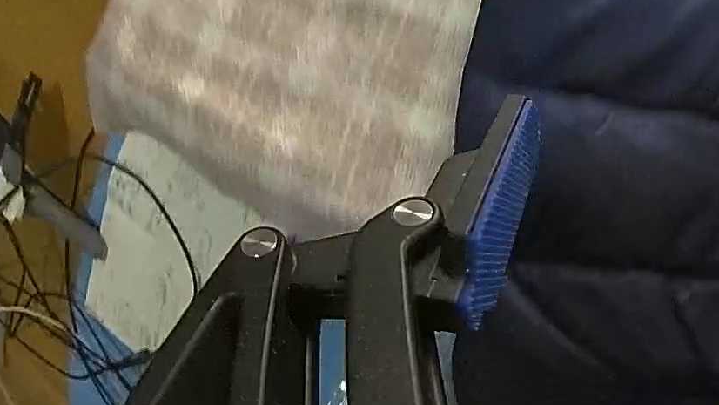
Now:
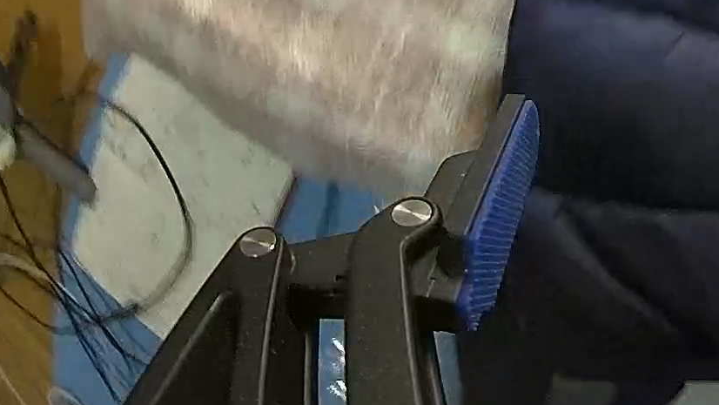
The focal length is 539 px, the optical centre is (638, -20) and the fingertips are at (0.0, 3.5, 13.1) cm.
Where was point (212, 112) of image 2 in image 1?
[210, 181]
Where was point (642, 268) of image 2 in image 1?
[586, 323]
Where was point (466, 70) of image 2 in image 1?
[424, 147]
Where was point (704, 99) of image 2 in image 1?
[631, 169]
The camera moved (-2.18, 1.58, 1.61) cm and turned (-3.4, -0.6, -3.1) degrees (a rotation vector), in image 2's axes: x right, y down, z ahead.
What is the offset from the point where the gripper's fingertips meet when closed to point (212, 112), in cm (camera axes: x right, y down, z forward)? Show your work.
In image 1: (210, 181)
Lens distortion: too large to triangulate
Estimated depth ≈ 13.6 cm
Right of the camera ≈ -14.5 cm
Down from the camera ≈ 4.5 cm
Offset = (right, down, depth) - fingertips = (-14.5, 4.5, 13.6) - (0.0, 3.5, 13.1) = (-14.5, 1.0, 0.5) cm
Is that point where the fingertips would close? no
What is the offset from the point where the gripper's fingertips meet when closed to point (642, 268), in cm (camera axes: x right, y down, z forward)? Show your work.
In image 1: (586, 323)
Lens distortion: too large to triangulate
Estimated depth ≈ 12.6 cm
Right of the camera ≈ 0.1 cm
Down from the camera ≈ 7.5 cm
Offset = (right, down, depth) - fingertips = (0.1, 7.5, 12.6) - (0.0, 3.5, 13.1) = (0.1, 4.0, -0.5) cm
Is that point where the fingertips would close? no
